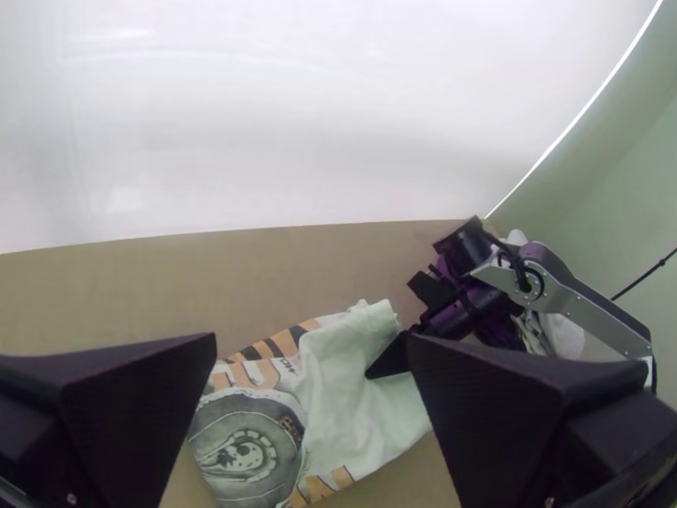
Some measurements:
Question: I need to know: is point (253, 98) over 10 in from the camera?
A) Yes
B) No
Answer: A

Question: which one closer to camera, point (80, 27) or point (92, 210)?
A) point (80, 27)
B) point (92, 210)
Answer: A

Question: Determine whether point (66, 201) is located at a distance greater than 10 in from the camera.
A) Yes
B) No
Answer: A

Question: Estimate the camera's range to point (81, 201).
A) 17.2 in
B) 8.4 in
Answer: A

